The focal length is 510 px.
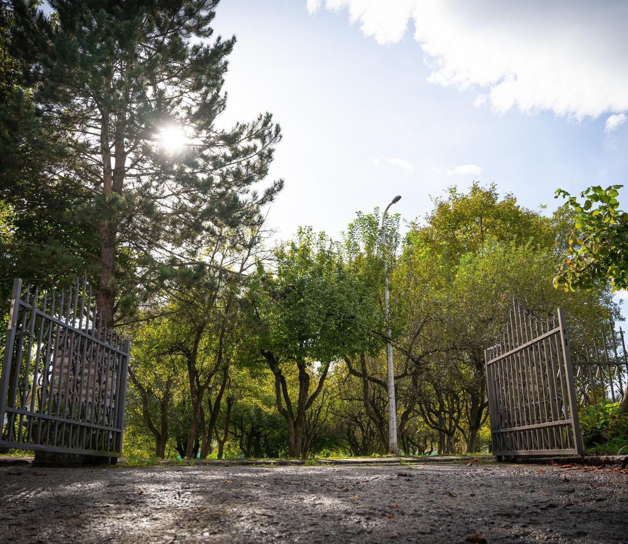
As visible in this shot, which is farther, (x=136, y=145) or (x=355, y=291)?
(x=355, y=291)

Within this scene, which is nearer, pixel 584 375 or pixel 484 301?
pixel 584 375

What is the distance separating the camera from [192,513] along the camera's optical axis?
3792 millimetres

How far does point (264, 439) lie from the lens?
4908 cm

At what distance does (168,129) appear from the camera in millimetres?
15580

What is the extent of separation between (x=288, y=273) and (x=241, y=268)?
313 centimetres

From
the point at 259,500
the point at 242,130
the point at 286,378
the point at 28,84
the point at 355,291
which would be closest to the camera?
the point at 259,500

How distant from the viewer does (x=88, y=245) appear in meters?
17.2

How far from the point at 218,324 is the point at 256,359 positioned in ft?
21.6

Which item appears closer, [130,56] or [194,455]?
[130,56]

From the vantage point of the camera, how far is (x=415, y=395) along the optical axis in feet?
80.2

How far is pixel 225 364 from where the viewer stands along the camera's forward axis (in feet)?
88.4

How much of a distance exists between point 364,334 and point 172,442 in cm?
3175

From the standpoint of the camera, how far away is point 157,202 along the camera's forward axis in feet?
49.9

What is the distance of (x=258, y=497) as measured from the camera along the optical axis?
4550mm

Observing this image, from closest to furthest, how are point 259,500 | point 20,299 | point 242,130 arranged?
point 259,500 → point 20,299 → point 242,130

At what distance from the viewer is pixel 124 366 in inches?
375

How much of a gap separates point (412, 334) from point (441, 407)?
331 inches

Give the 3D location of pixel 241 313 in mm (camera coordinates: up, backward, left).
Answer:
(-1470, -18321, 2574)

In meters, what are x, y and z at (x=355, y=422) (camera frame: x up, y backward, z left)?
(-12.08, -41.27, -3.29)

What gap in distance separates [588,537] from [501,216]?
112ft

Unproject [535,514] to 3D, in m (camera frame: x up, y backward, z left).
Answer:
(-1.76, -3.77, -1.62)

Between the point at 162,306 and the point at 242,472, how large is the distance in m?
10.7
